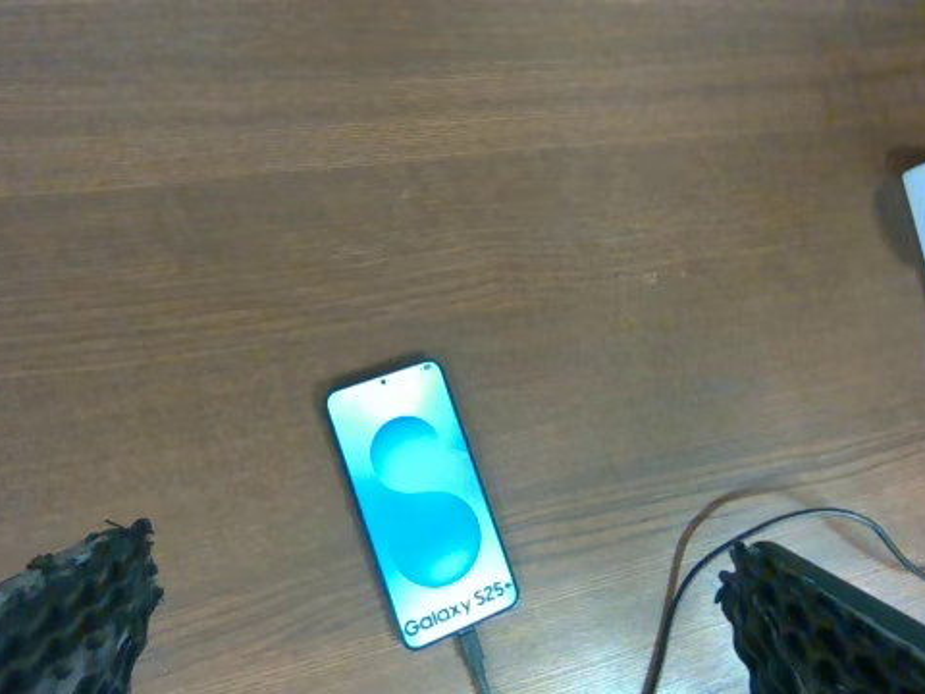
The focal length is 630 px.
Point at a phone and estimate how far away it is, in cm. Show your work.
Position in the image: (432, 529)
Edge pixels: (381, 376), (464, 626)
Size in the image = sqrt((464 - 381)^2 + (626 - 376)^2) = 263 px
Real size: about 15.6 cm
Distance = focal length * real size / size in the image = 630 * 15.6 / 263 = 37.4 cm
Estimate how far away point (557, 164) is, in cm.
44.3
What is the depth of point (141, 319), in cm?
35.6
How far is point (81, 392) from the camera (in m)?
0.342
